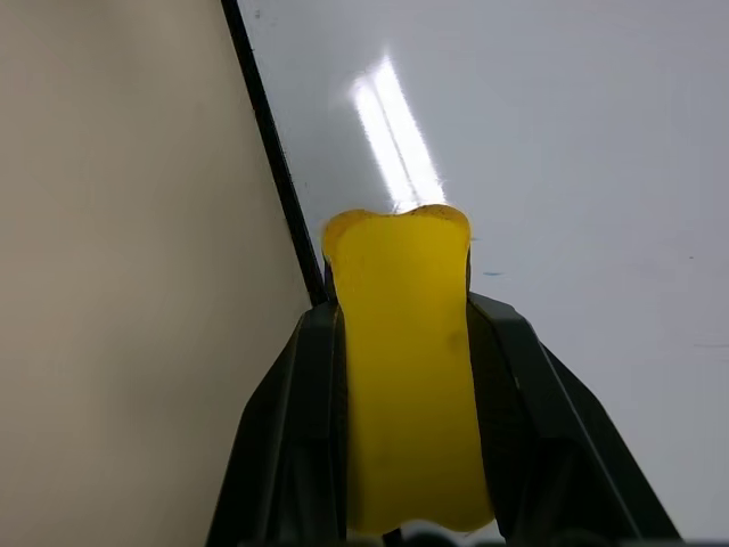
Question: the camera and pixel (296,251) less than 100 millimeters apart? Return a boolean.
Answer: false

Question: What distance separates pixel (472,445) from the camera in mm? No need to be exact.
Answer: 81

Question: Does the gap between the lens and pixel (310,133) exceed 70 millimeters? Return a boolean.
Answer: true

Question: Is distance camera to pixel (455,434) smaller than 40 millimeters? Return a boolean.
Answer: false

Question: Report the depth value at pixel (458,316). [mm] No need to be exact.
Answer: 89

